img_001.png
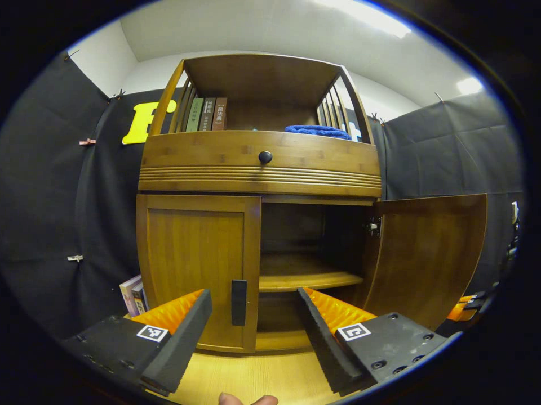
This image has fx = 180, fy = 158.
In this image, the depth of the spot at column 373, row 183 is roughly 14.3 inches.
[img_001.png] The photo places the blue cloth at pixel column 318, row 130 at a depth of 18.1 inches.
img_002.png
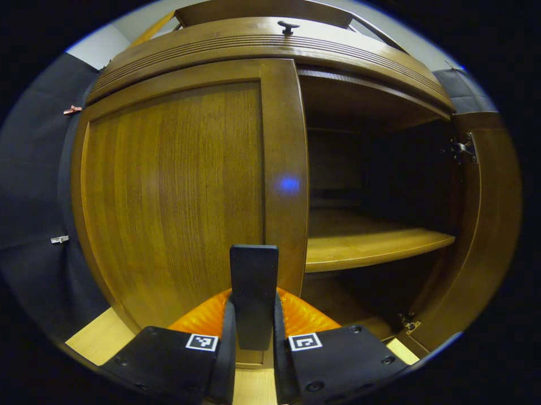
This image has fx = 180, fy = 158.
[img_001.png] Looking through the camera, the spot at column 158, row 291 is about 12.4 inches away.
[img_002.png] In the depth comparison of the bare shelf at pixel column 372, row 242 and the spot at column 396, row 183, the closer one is the bare shelf at pixel column 372, row 242.
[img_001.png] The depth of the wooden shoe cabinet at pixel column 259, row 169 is 13.8 inches.
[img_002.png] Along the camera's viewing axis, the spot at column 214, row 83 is 4.8 inches out.
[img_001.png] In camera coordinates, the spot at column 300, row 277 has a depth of 16.3 inches.
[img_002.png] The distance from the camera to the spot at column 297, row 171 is 5.5 inches.
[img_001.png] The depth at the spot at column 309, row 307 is 4.2 inches.
